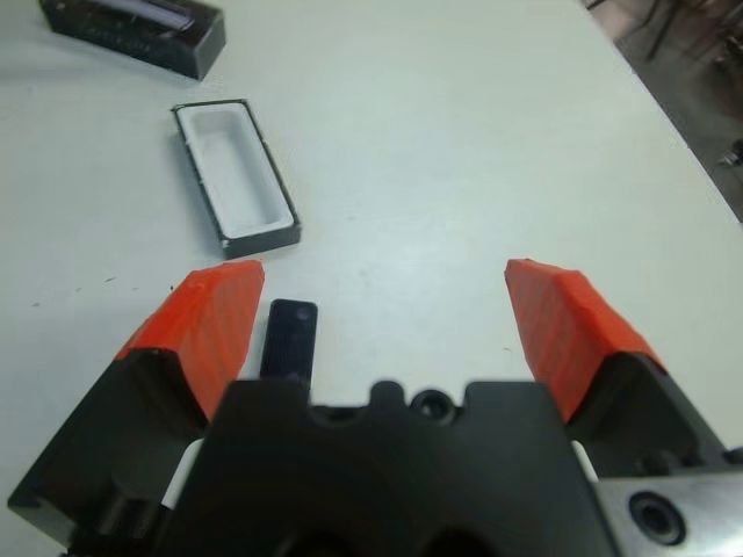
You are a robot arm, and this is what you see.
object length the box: 10.8cm.
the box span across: 4.8cm.
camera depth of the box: 23.6cm.
